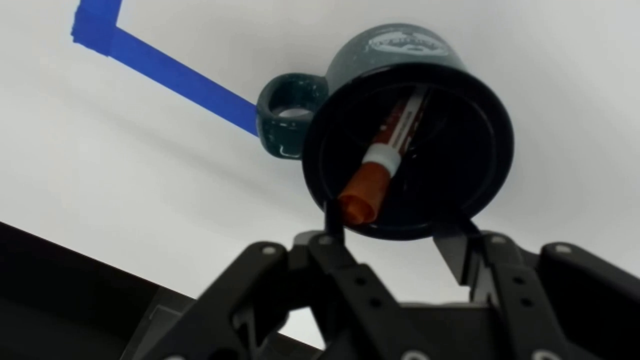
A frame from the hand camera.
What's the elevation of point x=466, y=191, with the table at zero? 82 millimeters.
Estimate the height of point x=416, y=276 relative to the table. 0 millimeters.
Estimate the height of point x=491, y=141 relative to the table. 86 millimeters.
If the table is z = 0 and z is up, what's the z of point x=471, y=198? 87 millimeters.
